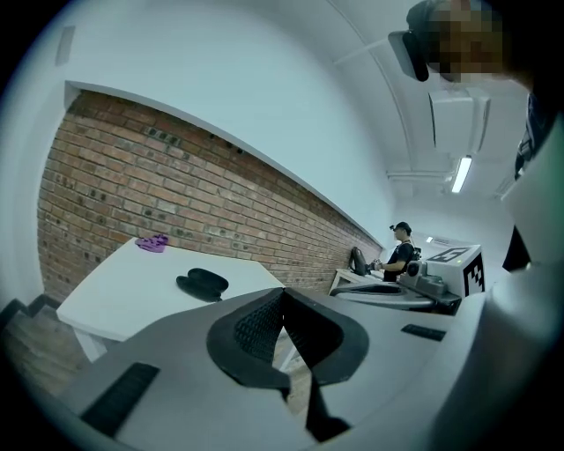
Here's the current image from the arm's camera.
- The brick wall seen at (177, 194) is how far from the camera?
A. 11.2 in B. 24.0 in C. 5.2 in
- B
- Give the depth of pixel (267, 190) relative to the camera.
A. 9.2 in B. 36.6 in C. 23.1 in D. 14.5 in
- B
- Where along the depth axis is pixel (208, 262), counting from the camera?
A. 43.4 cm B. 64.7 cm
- B
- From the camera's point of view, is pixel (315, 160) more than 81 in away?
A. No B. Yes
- A
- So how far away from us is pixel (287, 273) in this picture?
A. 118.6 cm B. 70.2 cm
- A
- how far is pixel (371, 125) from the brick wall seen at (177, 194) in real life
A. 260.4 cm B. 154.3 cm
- A
